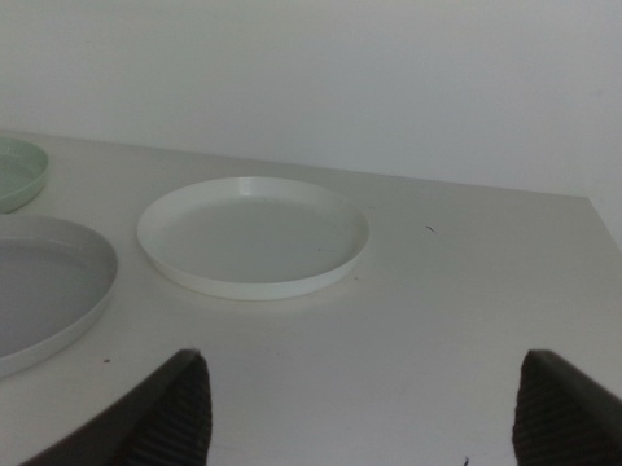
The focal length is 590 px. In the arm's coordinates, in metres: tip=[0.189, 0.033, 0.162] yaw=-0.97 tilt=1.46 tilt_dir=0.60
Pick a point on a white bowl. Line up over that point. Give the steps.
White bowl: at (253, 236)
Where the gripper would land: below the image
Offset right in the image ≈ -0.070 m
Offset up in the image ≈ 0.350 m
Image right, in the arm's axes = (cos(yaw), sin(yaw)) = (cos(-0.97), sin(-0.97)) = (0.565, -0.825)
Image up, in the arm's axes = (-sin(yaw), cos(yaw)) = (0.825, 0.565)
Move = offset right × image right + offset up × image up = -0.070 × (0.565, -0.825) + 0.350 × (0.825, 0.565) = (0.249, 0.256) m
Goal = tip + move = (0.189, 0.033) + (0.249, 0.256) = (0.438, 0.289) m
Distance to move = √(0.249² + 0.256²) = 0.357 m
Already lined up (within 0.02 m)? 0.357 ≥ 0.02, so no
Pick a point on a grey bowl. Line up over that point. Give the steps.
Grey bowl: at (0, 291)
Where the gripper would land: below the image
Offset right in the image ≈ -0.228 m
Offset up in the image ≈ 0.248 m
Image right, in the arm's axes = (cos(yaw), sin(yaw)) = (cos(-0.97), sin(-0.97)) = (0.565, -0.825)
Image up, in the arm's axes = (-sin(yaw), cos(yaw)) = (0.825, 0.565)
Move = offset right × image right + offset up × image up = -0.228 × (0.565, -0.825) + 0.248 × (0.825, 0.565) = (0.076, 0.328) m
Goal = tip + move = (0.189, 0.033) + (0.076, 0.328) = (0.265, 0.361) m
Distance to move = √(0.076² + 0.328²) = 0.337 m
Already lined up (within 0.02 m)? 0.337 ≥ 0.02, so no
